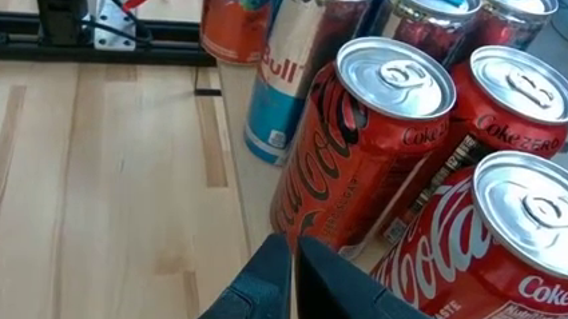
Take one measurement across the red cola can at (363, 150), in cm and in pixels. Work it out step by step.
True size: about 5.6 cm
Edge pixels: (298, 128), (413, 167)
Apparent size = sqrt((413 - 298)^2 + (167 - 128)^2) = 121 px
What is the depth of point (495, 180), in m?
0.158
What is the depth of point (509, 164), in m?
0.165
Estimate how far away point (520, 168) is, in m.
0.165
